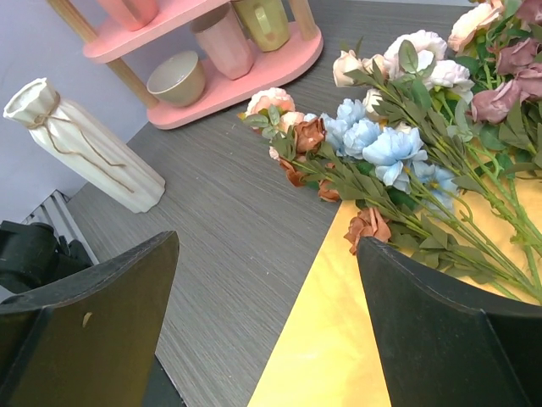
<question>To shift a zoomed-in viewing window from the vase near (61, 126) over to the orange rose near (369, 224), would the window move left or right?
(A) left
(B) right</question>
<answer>(B) right</answer>
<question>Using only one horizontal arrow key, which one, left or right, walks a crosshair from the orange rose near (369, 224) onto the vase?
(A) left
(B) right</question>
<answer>(A) left</answer>
